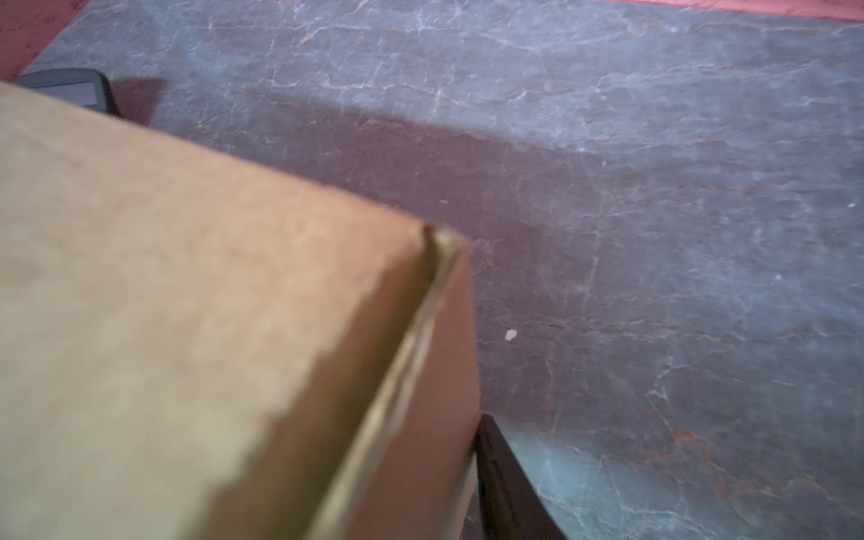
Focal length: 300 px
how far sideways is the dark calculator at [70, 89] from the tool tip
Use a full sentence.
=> The left/right gap between the gripper fingers and the dark calculator at [70, 89] measures 13.2 in to the left.
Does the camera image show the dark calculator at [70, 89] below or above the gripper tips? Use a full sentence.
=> The dark calculator at [70, 89] appears above the gripper tips in the camera image.
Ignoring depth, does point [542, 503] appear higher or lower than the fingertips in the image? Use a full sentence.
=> Point [542, 503] is lower in the image.
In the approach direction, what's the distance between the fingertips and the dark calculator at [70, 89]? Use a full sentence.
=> The approach depth from the fingertips to the dark calculator at [70, 89] is about 10.5 in.
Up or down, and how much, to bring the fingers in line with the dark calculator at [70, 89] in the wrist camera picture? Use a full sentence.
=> Seen from the wrist camera, the dark calculator at [70, 89] sits off the gripper axis vertically, at 3.8 in up.
